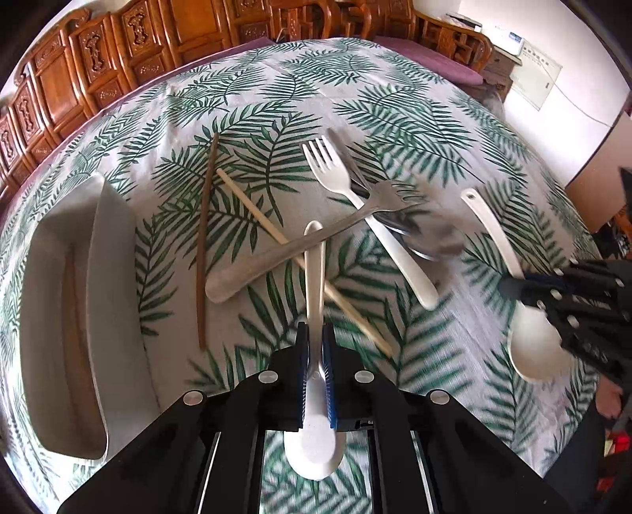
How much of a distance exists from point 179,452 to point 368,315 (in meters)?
0.12

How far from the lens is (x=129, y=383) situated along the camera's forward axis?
0.10m

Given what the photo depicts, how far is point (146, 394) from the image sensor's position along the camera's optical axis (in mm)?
108

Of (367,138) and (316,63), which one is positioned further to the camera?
(316,63)

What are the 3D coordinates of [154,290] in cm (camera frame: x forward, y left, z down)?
(14.7, 11.6, 1.5)

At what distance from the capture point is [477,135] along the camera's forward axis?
0.23 m

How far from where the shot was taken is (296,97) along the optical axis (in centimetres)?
24.4

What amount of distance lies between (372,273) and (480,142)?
0.25 m

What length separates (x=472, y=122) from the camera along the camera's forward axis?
247 millimetres

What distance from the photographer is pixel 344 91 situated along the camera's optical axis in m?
0.25

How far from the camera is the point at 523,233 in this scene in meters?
0.17

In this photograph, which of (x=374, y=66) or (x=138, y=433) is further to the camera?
(x=374, y=66)

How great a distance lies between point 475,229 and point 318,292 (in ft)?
0.47

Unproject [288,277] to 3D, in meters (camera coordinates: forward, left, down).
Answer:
(0.152, 0.017, 0.005)

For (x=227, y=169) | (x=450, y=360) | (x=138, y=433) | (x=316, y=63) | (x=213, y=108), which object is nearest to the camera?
(x=138, y=433)

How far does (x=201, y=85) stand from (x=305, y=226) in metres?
0.34

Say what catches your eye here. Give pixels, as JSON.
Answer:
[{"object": "white tray", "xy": [59, 316]}, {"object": "white spoon", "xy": [315, 435]}]

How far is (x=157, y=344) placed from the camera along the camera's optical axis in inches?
5.17
